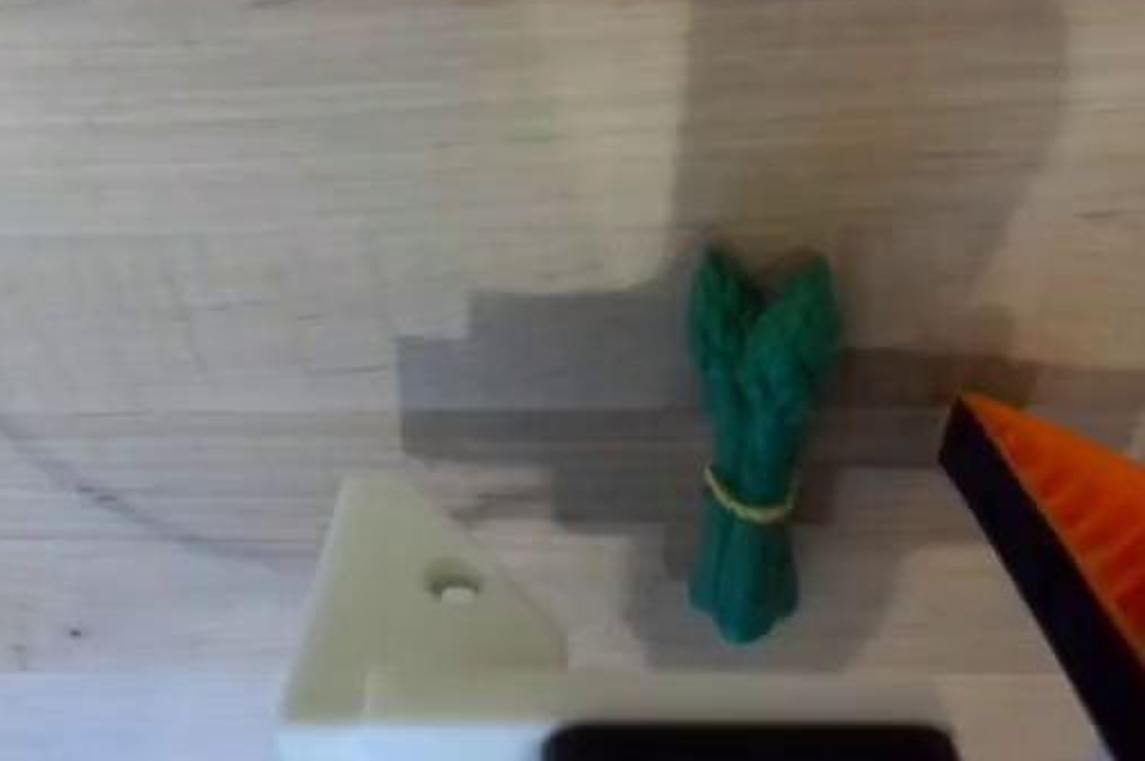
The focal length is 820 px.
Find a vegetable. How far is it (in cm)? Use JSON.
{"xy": [753, 440], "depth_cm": 17.7}
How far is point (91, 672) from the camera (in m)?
0.251
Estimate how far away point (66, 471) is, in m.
0.215
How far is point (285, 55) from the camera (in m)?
0.165
